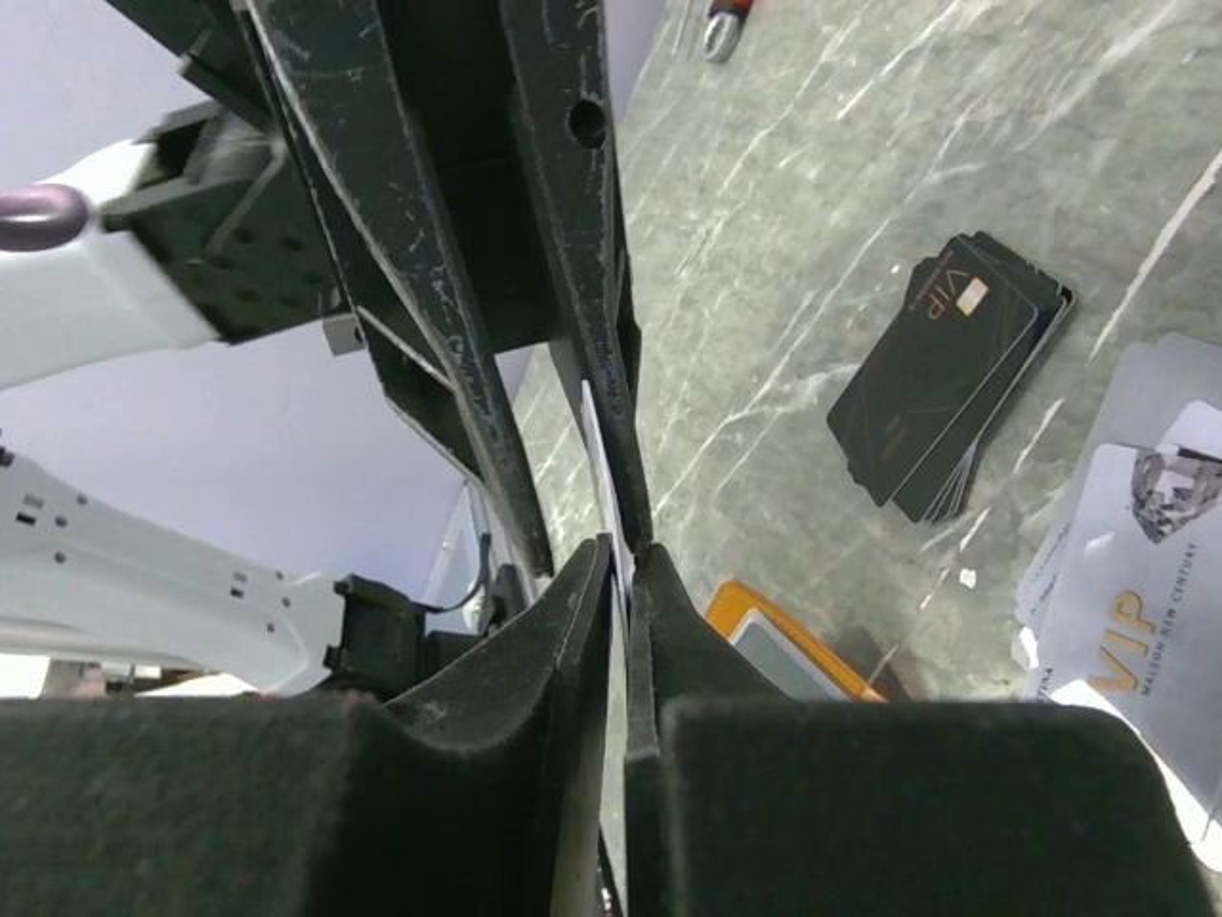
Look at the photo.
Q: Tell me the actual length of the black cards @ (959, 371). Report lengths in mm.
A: 96 millimetres
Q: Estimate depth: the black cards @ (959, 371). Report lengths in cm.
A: 27.4 centimetres
